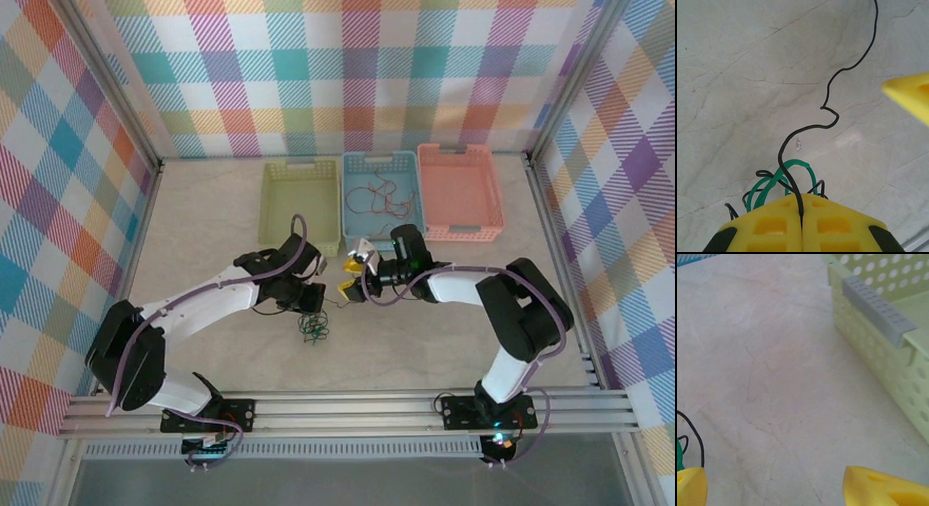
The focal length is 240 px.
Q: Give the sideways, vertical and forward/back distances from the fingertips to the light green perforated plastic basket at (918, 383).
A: right 9.7 cm, up 0.7 cm, forward 7.5 cm
